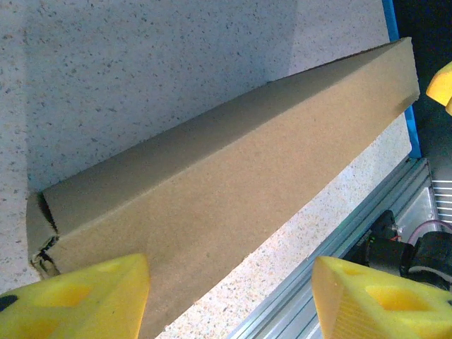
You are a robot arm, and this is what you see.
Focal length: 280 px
1. In the image from the wrist camera, what shift lines the gripper up on the box seen at (233, 176) in inches? Just the number. Use signs: + is right and down.
(+0.0, -0.7)
2. how far till the fingertips are even with the box seen at (233, 176)
[inches] Just the number.
1.4
